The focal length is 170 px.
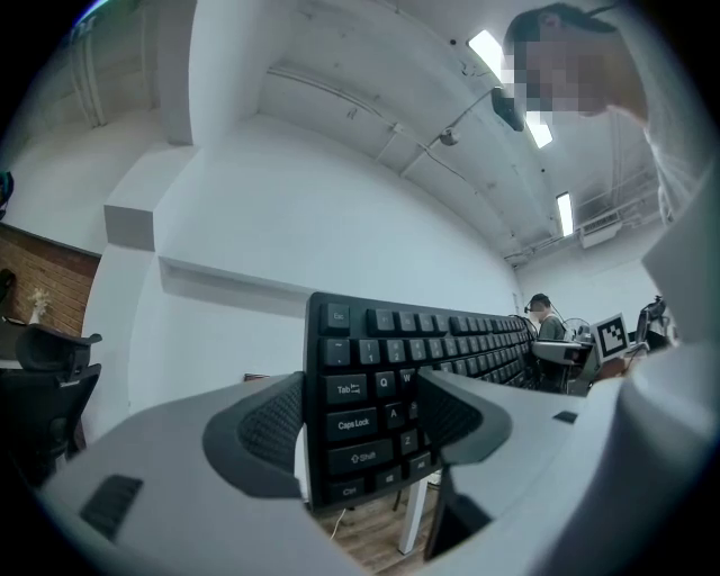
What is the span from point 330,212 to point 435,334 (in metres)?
1.113

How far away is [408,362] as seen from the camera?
11.1 centimetres

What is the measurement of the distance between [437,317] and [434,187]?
221.4cm

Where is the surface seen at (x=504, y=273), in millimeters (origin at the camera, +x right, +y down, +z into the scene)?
(2658, -265, 2571)

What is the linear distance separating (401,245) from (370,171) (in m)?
0.814

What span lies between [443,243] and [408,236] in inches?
21.68

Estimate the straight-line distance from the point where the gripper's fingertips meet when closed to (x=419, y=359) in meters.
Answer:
0.034

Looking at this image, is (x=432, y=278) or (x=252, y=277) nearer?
(x=252, y=277)

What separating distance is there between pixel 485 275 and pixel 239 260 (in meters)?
2.686

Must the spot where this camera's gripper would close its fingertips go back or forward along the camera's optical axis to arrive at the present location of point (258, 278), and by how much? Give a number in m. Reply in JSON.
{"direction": "forward", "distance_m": 0.647}

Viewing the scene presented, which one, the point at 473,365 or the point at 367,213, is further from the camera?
the point at 367,213

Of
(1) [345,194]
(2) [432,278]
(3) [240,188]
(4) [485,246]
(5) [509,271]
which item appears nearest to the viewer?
(3) [240,188]

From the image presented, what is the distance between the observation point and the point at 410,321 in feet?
0.394

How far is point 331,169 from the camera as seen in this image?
3.895ft

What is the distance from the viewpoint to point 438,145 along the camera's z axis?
1.352 meters

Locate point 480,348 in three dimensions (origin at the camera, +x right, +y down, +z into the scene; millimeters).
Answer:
(112, 56, 133)

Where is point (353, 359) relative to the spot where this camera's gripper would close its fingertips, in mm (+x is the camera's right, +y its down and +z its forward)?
(-12, -8, -6)

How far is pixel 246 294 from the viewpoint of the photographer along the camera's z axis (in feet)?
2.714

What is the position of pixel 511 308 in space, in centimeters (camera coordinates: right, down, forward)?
(262.1, 35.7, 236.4)

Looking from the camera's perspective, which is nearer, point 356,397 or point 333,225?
point 356,397

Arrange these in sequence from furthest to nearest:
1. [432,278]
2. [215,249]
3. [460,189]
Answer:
[460,189]
[432,278]
[215,249]

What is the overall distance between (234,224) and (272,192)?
317 mm

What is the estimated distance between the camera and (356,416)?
9.0 cm

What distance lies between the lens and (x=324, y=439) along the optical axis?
0.080m

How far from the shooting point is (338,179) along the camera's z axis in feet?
3.893

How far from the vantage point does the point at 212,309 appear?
2.351 ft

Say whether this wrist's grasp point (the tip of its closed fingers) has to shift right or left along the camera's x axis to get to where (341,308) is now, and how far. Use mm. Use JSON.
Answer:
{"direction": "left", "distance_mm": 20}
